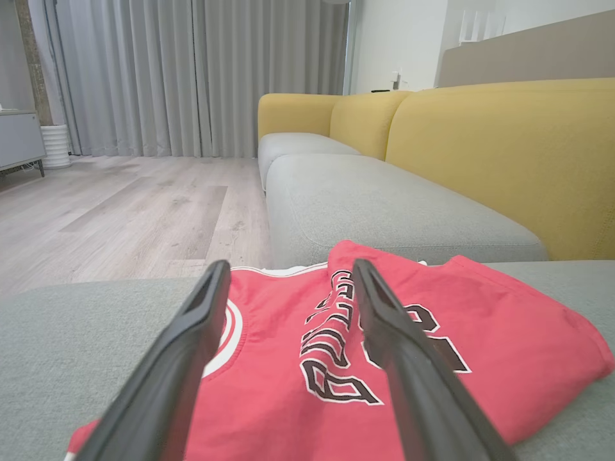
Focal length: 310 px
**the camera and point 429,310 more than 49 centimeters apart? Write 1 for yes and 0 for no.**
0

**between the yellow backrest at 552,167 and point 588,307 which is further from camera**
yellow backrest at 552,167

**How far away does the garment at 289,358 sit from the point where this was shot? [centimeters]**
24.2

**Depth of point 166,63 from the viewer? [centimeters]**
305.4

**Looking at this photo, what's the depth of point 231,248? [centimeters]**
130.6

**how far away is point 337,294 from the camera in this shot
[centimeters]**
29.7

